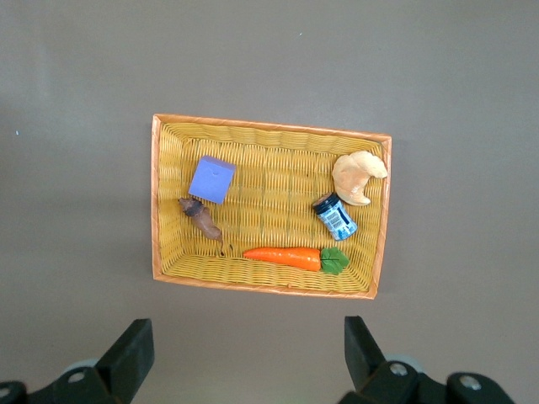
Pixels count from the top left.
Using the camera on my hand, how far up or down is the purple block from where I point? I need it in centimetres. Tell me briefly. Nudge it 6.6 cm up.
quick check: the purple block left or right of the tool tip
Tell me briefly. Going by the photo, left.
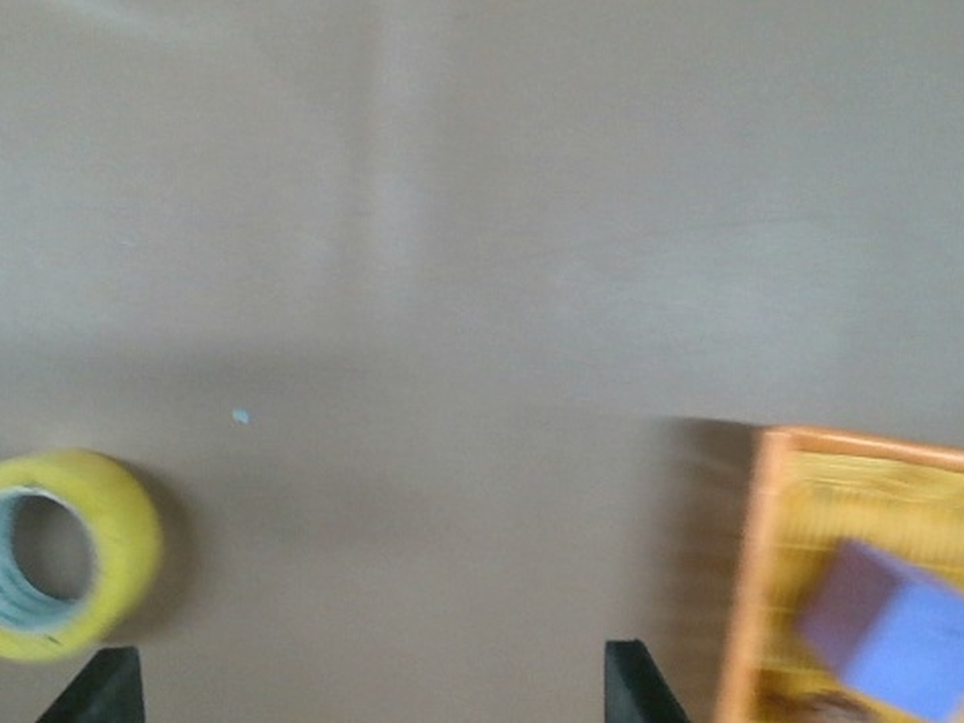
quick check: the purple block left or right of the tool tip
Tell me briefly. Going by the photo, right.
